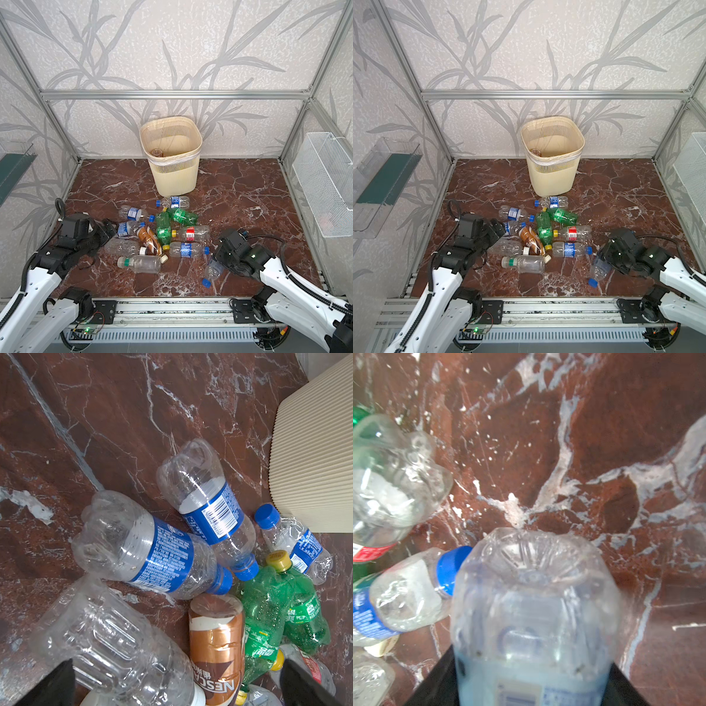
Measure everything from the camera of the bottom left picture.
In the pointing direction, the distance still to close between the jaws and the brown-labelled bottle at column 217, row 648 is 8.9 centimetres.
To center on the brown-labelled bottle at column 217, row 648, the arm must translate right.
